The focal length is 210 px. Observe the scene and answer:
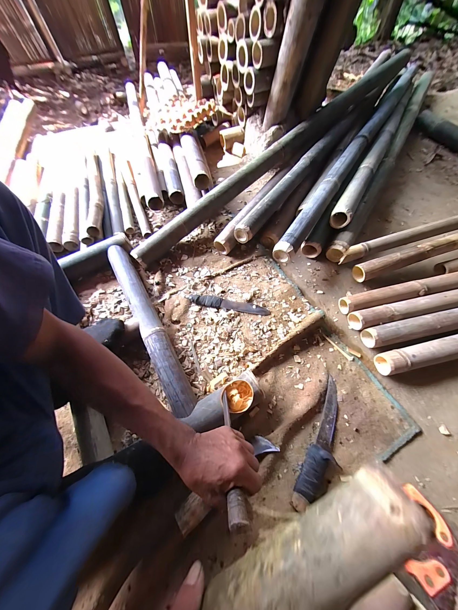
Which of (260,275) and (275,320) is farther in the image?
(260,275)

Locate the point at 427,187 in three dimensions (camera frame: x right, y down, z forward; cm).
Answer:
(85.9, -51.0, 89.6)

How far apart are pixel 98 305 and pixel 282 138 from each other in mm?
943

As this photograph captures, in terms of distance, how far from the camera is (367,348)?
0.596m

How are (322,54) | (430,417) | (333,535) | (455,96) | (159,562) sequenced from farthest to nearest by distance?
1. (455,96)
2. (322,54)
3. (430,417)
4. (159,562)
5. (333,535)

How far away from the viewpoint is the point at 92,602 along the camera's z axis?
1.244 feet

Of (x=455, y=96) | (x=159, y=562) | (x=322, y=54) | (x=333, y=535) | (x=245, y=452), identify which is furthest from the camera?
(x=455, y=96)

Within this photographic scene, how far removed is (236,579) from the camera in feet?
0.672

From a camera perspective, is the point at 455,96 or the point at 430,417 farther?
the point at 455,96

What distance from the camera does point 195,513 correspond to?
1.318 feet

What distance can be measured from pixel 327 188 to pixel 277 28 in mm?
527

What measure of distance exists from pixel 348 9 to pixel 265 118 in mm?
345

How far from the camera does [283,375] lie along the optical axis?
56.3 cm

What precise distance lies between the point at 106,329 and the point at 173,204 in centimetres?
60.8

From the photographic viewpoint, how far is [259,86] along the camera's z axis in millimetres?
822

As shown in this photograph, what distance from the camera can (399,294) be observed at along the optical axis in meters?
0.615

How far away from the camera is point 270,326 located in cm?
63.0

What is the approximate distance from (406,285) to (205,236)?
2.275 feet

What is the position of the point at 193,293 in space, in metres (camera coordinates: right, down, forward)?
(-0.118, -0.037, 0.689)

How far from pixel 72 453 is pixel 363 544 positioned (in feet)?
1.914

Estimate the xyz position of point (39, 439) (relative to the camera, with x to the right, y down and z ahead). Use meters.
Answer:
(-0.283, 0.202, 0.309)

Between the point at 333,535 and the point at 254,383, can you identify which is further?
the point at 254,383

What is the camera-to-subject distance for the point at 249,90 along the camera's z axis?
2.736 feet
